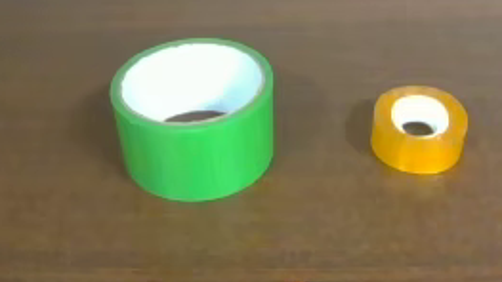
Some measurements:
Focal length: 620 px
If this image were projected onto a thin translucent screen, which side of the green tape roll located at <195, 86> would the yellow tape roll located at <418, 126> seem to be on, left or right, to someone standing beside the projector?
right

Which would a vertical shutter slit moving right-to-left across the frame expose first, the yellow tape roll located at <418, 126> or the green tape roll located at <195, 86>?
the yellow tape roll

